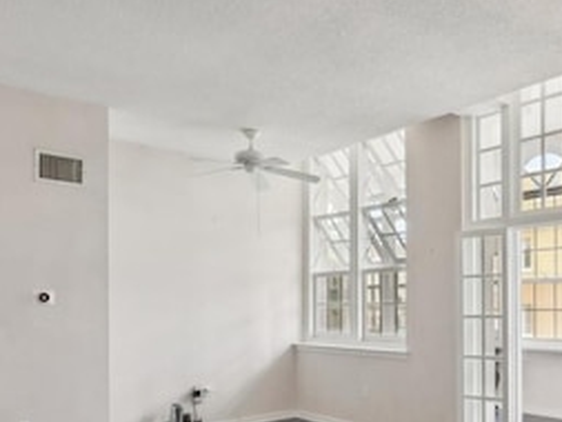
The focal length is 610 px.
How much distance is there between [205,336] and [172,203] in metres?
1.54

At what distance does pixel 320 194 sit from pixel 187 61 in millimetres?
3626

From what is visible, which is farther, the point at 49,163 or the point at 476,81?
the point at 49,163

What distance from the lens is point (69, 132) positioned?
5682mm

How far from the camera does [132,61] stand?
4750 mm

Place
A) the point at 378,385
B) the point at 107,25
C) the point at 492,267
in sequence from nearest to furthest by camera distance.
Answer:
the point at 107,25
the point at 492,267
the point at 378,385

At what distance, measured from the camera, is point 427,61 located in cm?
425

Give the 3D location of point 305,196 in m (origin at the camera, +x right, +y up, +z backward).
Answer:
(0.38, 0.16, -8.11)

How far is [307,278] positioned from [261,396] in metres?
1.59

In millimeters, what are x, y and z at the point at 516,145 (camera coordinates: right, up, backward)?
(2145, 606, -5302)

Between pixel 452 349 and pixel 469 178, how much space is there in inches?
65.1

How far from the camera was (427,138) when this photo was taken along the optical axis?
6086 millimetres

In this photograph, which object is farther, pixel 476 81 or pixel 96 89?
pixel 96 89

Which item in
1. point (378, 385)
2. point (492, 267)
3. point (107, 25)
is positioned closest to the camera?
point (107, 25)

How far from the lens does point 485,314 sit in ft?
17.3

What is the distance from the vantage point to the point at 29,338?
5.30 metres

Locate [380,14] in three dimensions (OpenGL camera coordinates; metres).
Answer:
(0.62, 1.13, -3.68)

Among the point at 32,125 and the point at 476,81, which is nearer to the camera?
the point at 476,81

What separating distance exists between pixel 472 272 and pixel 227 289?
3157 millimetres

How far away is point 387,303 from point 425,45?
3.60 metres

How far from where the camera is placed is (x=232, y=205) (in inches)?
301

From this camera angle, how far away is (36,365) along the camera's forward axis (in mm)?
5284

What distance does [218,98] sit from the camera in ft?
17.8
